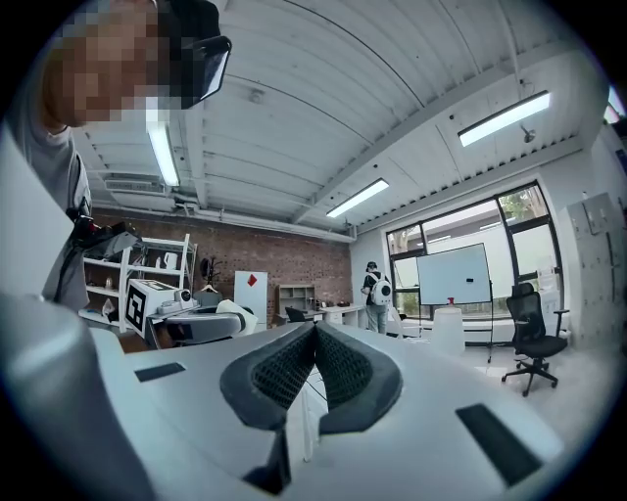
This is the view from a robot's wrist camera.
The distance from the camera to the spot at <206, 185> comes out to 212 centimetres.
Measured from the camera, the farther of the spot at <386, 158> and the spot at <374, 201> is the spot at <374, 201>.
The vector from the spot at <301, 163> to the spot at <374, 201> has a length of 173 centimetres.
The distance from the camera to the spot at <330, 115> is 120 centimetres.
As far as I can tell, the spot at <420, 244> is 299 centimetres from the camera.
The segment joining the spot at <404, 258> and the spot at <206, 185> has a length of 444 centimetres.
